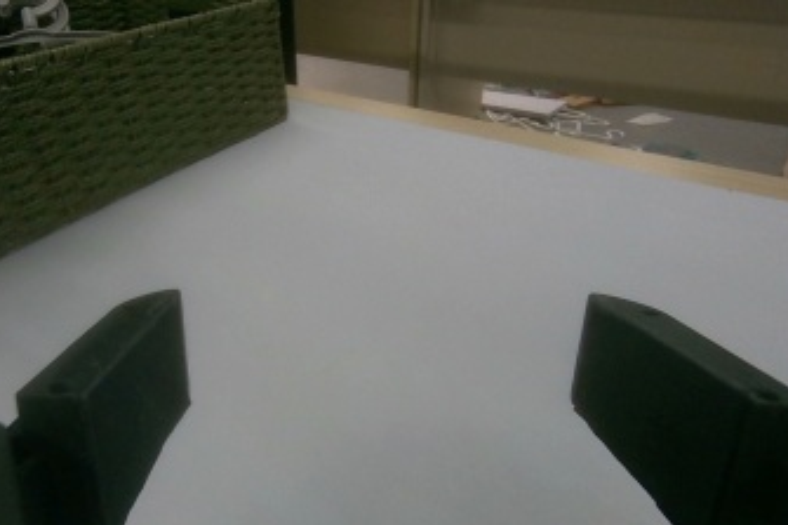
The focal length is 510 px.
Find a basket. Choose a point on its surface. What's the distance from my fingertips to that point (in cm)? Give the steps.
Where the fingertips would meet: pixel (373, 312), depth ≈ 11.2 cm
Basket: pixel (10, 144), depth ≈ 34.2 cm
Ahead = object depth − fingertip depth = 34.2 − 11.2 = 23.0 cm
Right of the fingertips ≈ -22.6 cm
Down from the fingertips ≈ -9.9 cm
Straight-line distance = √(ahead² + right² + down²) = √(23.0² + (-22.6)² + (-9.9)²) = 33.7 cm
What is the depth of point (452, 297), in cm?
30.8
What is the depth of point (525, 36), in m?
1.60
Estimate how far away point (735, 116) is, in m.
1.38
